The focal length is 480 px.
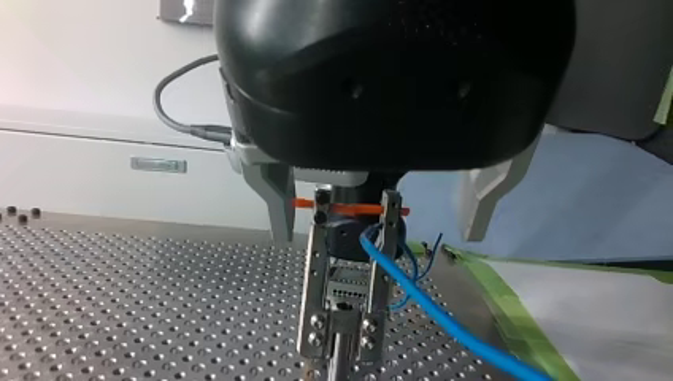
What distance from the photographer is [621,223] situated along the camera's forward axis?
0.767 m

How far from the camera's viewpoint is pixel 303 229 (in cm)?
113.0

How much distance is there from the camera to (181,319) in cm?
39.8

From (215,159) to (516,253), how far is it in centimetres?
67.5

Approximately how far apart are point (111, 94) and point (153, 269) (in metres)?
0.947

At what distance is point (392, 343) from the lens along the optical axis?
1.301 ft

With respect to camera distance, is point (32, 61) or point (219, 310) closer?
point (219, 310)

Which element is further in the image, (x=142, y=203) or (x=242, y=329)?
(x=142, y=203)

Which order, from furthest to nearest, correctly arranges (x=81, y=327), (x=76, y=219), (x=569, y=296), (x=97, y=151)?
(x=97, y=151) > (x=76, y=219) > (x=569, y=296) > (x=81, y=327)

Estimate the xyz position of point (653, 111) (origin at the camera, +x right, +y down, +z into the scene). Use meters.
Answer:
(0.654, -0.197, 1.015)

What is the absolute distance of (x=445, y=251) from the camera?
64.3 cm

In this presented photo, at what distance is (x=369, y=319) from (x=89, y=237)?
0.483m

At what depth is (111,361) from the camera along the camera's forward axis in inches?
13.25

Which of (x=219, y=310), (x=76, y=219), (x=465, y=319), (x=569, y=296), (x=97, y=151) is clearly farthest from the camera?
(x=97, y=151)

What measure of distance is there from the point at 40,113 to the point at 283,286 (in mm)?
1001

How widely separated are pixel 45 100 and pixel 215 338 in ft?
3.837

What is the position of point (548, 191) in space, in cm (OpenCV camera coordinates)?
(36.8, -2.6, 86.2)

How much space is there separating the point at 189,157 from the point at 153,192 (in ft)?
0.379

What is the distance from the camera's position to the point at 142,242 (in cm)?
55.8

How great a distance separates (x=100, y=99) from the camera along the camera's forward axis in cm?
126.7

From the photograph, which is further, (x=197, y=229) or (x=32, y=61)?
(x=32, y=61)

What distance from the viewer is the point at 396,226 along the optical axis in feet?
0.551

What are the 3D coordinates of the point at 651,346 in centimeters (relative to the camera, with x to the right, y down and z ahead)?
(29.8, 13.6, 46.5)
